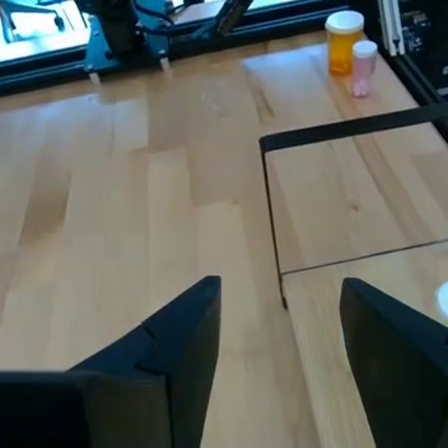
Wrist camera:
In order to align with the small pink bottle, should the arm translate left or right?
right

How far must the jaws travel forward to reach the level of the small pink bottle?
411 mm

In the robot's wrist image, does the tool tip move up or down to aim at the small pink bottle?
up

